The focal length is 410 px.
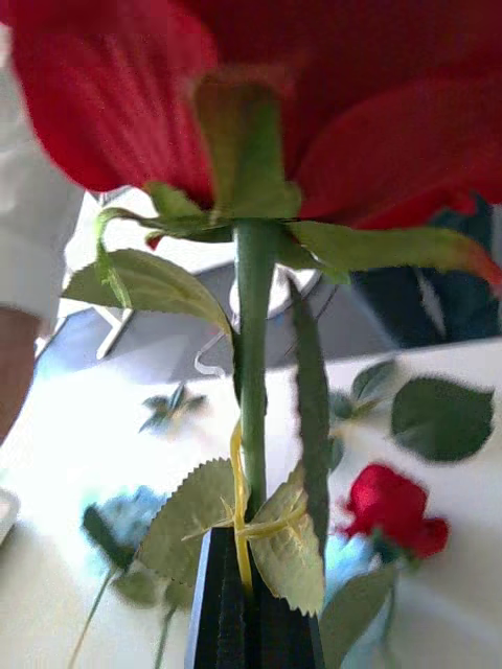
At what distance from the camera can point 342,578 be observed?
11.29 inches

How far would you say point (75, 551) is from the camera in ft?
1.91

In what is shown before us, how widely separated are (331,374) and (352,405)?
0.222ft

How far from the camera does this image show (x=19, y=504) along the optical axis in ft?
2.25

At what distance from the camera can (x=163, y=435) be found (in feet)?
2.13

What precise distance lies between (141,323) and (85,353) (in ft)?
1.77

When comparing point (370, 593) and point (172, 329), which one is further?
point (172, 329)

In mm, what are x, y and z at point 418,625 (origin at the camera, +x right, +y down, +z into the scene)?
(135, 226, 317)

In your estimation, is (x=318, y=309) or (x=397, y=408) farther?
(x=318, y=309)

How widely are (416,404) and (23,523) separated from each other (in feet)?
2.20

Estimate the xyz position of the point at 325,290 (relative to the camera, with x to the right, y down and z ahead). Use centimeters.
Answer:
(37.1, -21.3, 191.0)

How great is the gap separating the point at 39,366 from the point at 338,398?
130.96 inches

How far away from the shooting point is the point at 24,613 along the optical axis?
556 mm

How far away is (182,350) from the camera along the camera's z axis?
7.357 ft

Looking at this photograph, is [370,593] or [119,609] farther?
[119,609]

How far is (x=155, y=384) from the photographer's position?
217.6 cm

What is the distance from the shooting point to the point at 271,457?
50.3 centimetres

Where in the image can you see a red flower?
(315, 93)
